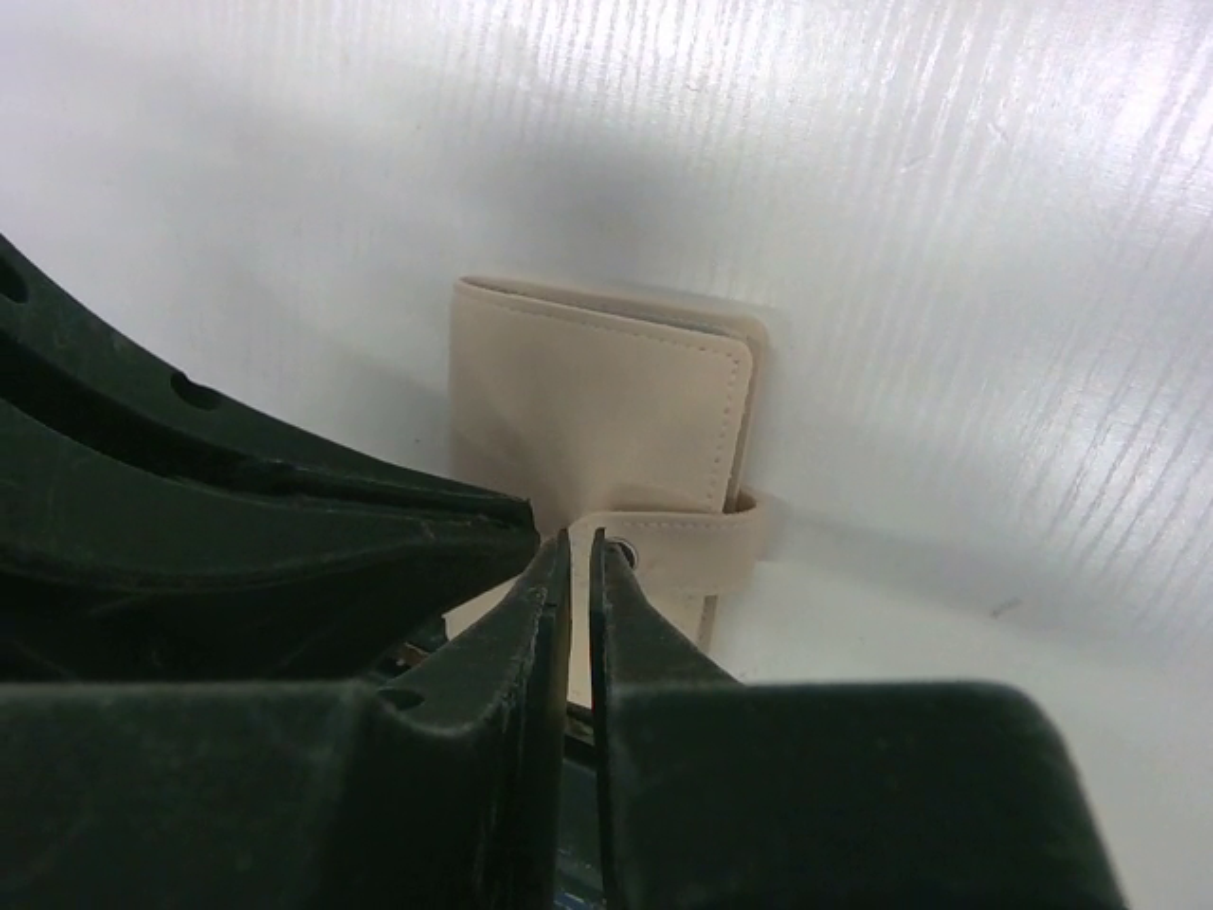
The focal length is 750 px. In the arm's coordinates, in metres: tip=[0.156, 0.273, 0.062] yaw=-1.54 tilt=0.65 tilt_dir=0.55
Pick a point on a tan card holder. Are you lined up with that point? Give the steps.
Tan card holder: at (599, 406)
Where the gripper would land if lowered straight down: (630, 506)
Offset right in the picture ≈ -0.009 m
Offset up in the picture ≈ 0.021 m
Picture right, in the arm's axes = (cos(yaw), sin(yaw)) = (cos(-1.54), sin(-1.54)) = (0.031, -1.000)
Picture up, in the arm's axes = (-sin(yaw), cos(yaw)) = (1.000, 0.031)
Move = offset right · picture right + offset up · picture up = -0.009 · (0.031, -1.000) + 0.021 · (1.000, 0.031) = (0.021, 0.010) m
Target = tip + move = (0.156, 0.273) + (0.021, 0.010) = (0.177, 0.283) m
Length of the move = √(0.021² + 0.010²) = 0.023 m
Lined up (within 0.02 m)? 0.023 ≥ 0.02, so no
